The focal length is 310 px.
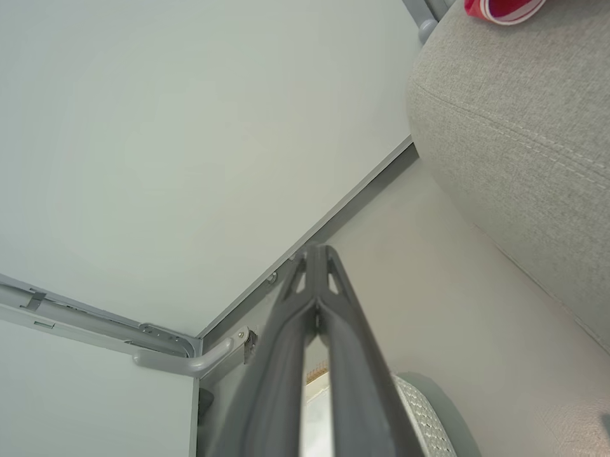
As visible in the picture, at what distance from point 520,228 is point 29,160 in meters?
0.740

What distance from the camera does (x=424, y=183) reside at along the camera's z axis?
679 millimetres

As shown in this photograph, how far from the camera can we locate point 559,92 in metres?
0.180

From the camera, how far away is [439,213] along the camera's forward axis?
613 millimetres

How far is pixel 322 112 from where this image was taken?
23.89 inches

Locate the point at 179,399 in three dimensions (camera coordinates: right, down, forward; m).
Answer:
(-0.301, 0.413, 0.743)

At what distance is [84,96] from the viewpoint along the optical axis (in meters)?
0.507

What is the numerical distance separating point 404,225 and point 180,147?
0.478 m

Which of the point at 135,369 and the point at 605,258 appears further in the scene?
the point at 135,369

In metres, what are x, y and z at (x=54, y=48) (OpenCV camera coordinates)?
(-0.384, -0.276, 0.460)

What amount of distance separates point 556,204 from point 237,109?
519 millimetres

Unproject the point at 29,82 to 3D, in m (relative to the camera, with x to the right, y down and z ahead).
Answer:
(-0.438, -0.232, 0.478)

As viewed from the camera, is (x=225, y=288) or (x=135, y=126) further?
(x=225, y=288)

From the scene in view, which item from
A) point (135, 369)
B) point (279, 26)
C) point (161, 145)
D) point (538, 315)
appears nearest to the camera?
point (538, 315)

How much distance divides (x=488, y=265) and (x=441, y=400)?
0.723 feet

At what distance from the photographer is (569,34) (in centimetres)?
18.1

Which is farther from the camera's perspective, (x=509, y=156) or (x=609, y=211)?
(x=509, y=156)

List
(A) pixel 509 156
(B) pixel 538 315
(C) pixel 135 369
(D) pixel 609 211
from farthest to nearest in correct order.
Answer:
(C) pixel 135 369
(B) pixel 538 315
(A) pixel 509 156
(D) pixel 609 211

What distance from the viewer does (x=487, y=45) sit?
0.779ft

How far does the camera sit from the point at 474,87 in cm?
24.2

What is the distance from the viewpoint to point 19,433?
50.1 centimetres

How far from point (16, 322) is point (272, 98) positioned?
0.674 meters

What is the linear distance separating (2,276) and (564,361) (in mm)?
1037
